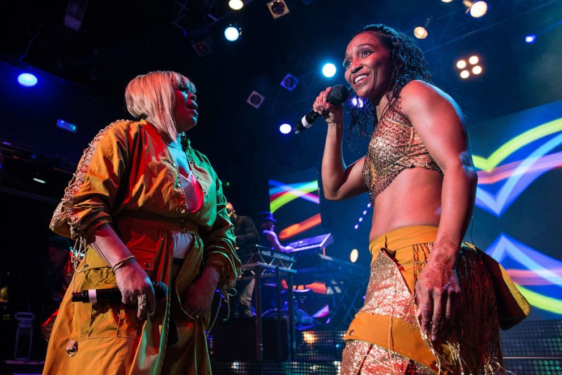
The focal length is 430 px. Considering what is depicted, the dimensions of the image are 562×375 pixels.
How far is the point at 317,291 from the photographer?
849 cm

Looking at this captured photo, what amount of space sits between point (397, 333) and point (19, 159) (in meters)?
7.56

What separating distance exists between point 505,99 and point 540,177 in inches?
55.9

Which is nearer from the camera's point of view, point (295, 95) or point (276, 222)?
point (295, 95)

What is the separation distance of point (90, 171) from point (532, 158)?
7.05m

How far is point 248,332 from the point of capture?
17.6ft

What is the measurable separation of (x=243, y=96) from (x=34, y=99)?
12.5 feet

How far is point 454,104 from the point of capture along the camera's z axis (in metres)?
1.42

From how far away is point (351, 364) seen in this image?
127 cm

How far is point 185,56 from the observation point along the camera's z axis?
781 centimetres

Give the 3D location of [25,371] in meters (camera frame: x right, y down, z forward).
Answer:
(-3.27, 2.36, 5.52)

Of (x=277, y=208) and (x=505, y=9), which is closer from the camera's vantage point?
(x=505, y=9)

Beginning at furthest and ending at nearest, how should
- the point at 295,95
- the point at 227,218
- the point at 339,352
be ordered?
the point at 295,95 → the point at 339,352 → the point at 227,218

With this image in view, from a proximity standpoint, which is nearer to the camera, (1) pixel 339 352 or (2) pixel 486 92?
(1) pixel 339 352

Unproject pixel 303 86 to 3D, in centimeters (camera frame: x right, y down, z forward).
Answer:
(44, -200, 853)

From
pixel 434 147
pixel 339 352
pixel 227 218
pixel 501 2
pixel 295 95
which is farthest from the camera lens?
pixel 295 95

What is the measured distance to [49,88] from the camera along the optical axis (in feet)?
25.8

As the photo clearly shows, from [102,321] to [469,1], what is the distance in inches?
270

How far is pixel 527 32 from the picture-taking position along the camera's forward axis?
6734 millimetres

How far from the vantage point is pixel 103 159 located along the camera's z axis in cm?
168

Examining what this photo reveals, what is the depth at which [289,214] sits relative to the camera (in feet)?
33.7

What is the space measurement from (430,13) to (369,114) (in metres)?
5.66

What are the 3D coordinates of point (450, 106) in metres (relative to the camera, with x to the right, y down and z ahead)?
(0.55, -0.26, 1.40)
